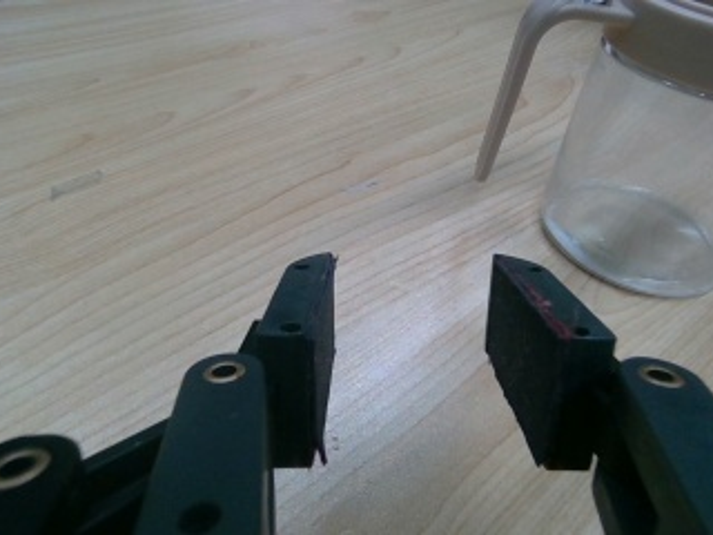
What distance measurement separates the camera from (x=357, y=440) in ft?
0.448

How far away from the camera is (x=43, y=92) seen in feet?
0.896

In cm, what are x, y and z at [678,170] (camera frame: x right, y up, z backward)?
(10.2, 3.1, -15.0)

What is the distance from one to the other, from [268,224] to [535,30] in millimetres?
120

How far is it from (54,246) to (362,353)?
0.126m

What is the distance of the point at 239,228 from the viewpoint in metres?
0.198

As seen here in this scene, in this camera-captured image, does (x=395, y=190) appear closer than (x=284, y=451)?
No

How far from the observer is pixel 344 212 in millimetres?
208

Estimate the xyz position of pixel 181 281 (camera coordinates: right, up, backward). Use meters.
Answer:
(-0.063, -0.005, -0.176)

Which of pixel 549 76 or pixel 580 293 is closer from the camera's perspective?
pixel 580 293

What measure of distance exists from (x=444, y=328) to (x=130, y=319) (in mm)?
106

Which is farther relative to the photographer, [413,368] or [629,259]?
[629,259]

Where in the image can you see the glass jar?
(676, 168)

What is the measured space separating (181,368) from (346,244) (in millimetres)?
78

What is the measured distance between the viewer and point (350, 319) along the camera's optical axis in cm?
16.7

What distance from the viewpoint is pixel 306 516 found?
12.2 cm

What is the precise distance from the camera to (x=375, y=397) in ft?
0.480

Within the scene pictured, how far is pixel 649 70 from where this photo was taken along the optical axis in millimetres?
140
